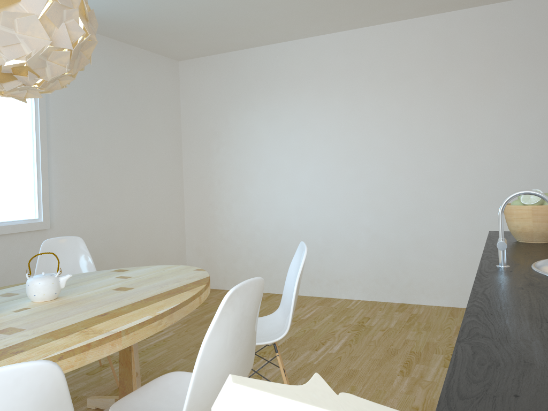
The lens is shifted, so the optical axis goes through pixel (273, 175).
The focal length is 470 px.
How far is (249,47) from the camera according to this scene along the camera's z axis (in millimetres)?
5236

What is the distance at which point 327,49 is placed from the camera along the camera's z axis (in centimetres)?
486

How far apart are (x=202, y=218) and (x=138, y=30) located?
2198mm

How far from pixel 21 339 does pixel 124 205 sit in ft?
10.8

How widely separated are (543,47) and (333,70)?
6.14 ft

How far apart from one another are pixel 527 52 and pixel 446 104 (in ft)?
2.51

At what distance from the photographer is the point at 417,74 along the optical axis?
447 centimetres

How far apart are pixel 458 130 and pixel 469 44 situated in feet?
2.55

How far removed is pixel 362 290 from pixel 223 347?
347 cm

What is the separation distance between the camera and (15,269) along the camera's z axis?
3.70 metres

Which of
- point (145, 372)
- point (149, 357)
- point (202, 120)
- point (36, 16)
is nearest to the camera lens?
point (36, 16)

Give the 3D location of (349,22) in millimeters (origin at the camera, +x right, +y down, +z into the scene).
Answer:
(716, -1460, 4509)

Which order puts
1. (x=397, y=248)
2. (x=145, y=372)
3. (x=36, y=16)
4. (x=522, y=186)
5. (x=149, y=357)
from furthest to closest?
(x=397, y=248) > (x=522, y=186) > (x=149, y=357) > (x=145, y=372) > (x=36, y=16)

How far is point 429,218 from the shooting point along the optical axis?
4.42 m

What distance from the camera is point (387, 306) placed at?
4435mm

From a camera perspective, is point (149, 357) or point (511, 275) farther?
point (149, 357)

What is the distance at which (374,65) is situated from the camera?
4.64 metres

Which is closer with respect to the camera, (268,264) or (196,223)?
(268,264)

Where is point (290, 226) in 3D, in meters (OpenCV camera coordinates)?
(0.18, 0.54, 5.05)

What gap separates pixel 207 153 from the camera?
551 cm

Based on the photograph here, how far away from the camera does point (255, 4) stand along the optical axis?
3965 mm

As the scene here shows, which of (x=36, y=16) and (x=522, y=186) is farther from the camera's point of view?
(x=522, y=186)

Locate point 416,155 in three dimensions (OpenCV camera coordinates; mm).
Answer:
(1346, -190, 4470)
